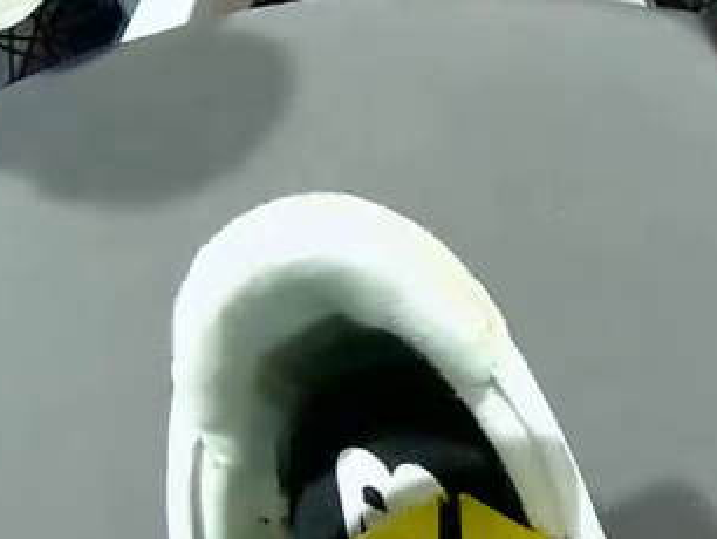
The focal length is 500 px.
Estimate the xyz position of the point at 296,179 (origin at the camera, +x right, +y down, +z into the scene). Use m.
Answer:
(-0.028, -0.040, 0.217)

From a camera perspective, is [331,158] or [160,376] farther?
[331,158]

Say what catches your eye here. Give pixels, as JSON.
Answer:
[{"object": "dark insole", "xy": [329, 415]}]

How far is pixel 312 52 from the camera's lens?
0.257 meters

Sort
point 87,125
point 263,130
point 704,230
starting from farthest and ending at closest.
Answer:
1. point 87,125
2. point 263,130
3. point 704,230

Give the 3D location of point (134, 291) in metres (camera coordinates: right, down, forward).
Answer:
(-0.098, 0.007, 0.200)

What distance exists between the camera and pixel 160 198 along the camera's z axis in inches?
8.72

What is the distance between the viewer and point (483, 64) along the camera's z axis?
24.3 centimetres

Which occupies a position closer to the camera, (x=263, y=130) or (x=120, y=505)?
(x=120, y=505)

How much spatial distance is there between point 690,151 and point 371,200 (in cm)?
16.5

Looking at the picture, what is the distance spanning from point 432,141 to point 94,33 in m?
2.005

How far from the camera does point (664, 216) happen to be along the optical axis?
0.632 ft

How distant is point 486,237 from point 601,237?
50 mm

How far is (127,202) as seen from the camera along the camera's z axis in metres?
0.223

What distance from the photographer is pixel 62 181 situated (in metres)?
0.237

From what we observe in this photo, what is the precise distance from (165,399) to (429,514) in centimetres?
12.3

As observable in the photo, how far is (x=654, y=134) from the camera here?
0.215m

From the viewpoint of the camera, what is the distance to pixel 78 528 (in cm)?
15.7
